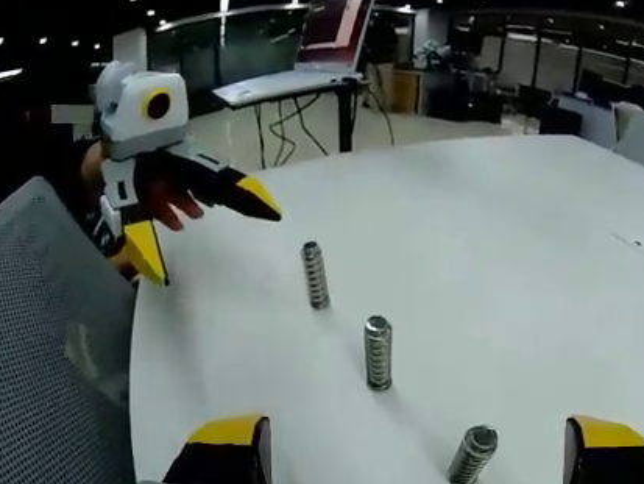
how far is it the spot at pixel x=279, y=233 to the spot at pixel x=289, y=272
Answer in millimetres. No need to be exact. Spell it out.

eighty-two millimetres

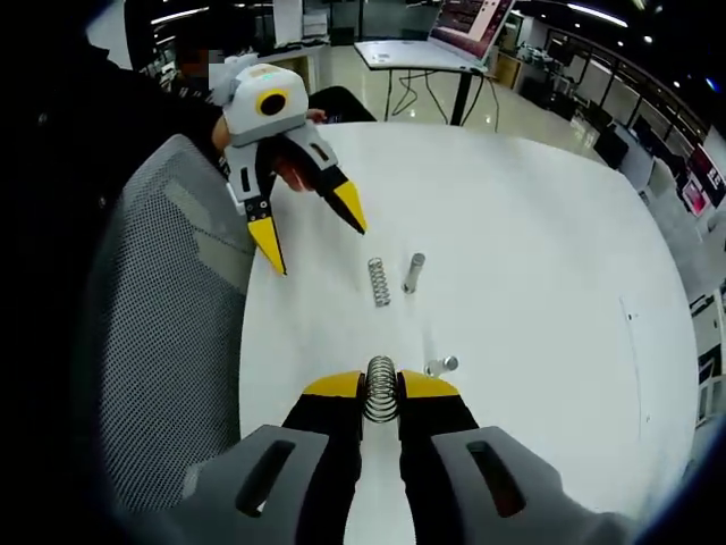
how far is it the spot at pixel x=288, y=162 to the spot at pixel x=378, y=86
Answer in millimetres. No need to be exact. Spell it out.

two thousand eight hundred fifty-five millimetres

